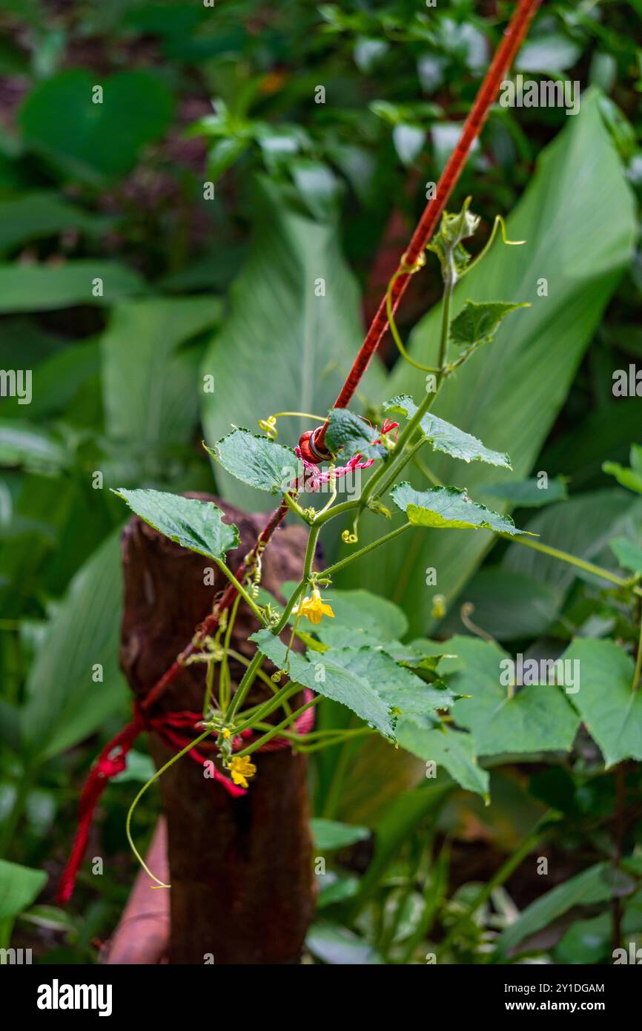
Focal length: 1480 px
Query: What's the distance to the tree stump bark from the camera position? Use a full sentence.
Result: In this image, the depth of the tree stump bark is roughly 108.7 cm.
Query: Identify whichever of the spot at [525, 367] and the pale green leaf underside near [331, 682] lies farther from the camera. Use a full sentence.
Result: Of the spot at [525, 367] and the pale green leaf underside near [331, 682], the one with the larger depth is the spot at [525, 367].
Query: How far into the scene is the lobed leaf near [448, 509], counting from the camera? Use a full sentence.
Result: Along the camera's viewing axis, the lobed leaf near [448, 509] is 81.2 cm out.
